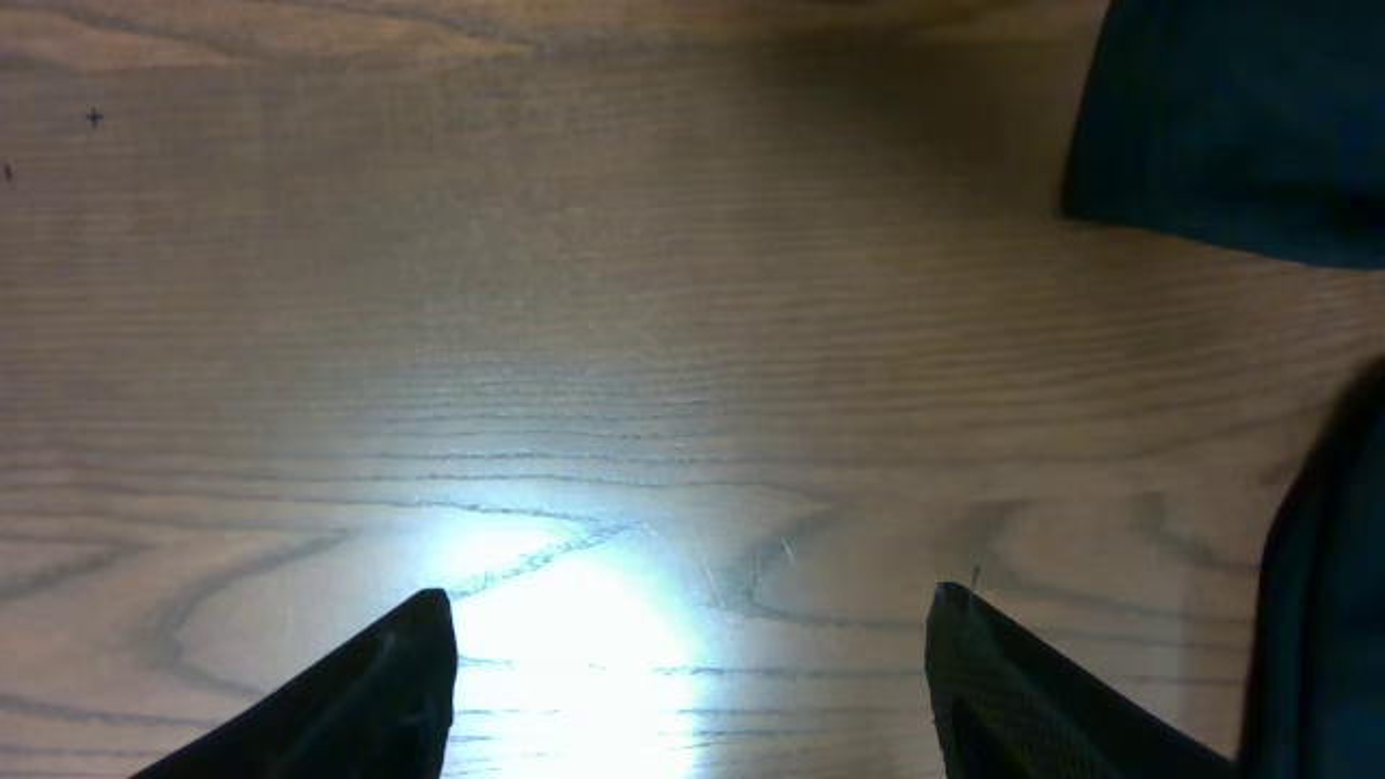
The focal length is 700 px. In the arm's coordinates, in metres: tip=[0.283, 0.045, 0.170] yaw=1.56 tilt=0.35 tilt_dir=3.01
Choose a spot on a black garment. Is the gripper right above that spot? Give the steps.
Black garment: at (1234, 109)
Where the gripper would land: (668, 436)
Offset right in the image ≈ 0.209 m
Offset up in the image ≈ 0.125 m
Image right, in the arm's axes = (cos(yaw), sin(yaw)) = (cos(1.56), sin(1.56)) = (0.011, 1.000)
Image up, in the arm's axes = (-sin(yaw), cos(yaw)) = (-1.000, 0.011)
Move = offset right * image right + offset up * image up = 0.209 * (0.011, 1.000) + 0.125 * (-1.000, 0.011) = (-0.123, 0.210) m
Goal = tip + move = (0.283, 0.045) + (-0.123, 0.210) = (0.160, 0.255) m
Distance to move = sqrt((-0.123)^2 + 0.210^2) = 0.243 m
Lined up (within 0.02 m)? 0.243 >= 0.02, so no
